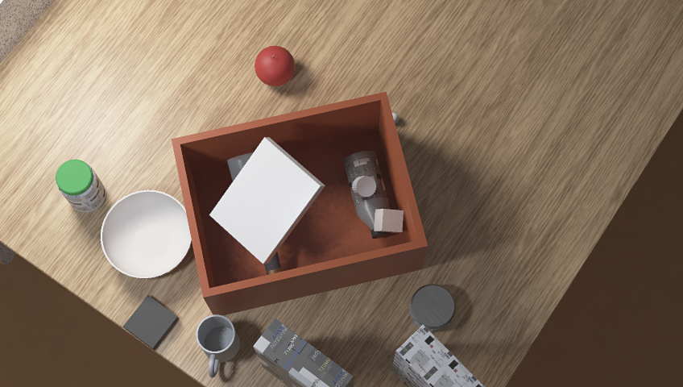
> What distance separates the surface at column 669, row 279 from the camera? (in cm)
280 cm.
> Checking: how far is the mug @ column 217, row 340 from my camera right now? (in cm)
205 cm.
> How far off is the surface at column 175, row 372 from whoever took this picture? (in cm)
274 cm.
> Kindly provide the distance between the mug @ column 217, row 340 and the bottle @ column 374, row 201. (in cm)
39 cm.
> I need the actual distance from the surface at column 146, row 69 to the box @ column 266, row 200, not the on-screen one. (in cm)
46 cm.
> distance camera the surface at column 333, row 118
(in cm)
205 cm.
